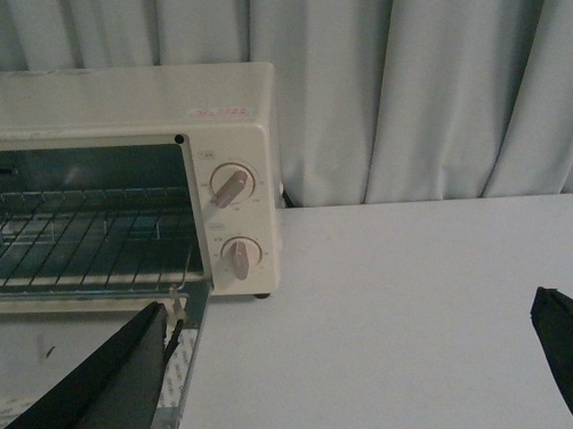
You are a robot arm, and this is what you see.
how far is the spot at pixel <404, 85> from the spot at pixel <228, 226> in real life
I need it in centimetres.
26.2 centimetres or so.

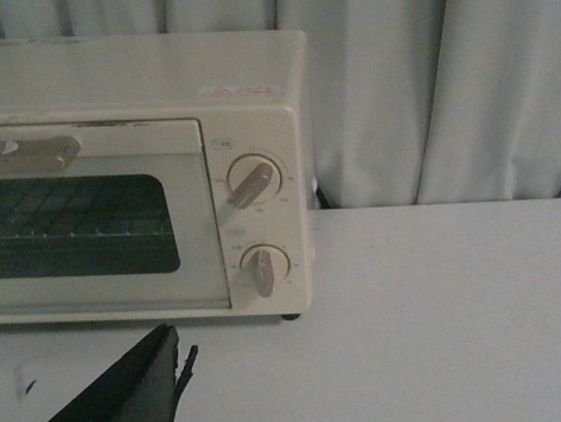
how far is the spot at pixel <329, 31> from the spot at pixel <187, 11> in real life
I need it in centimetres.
13.2 centimetres or so.

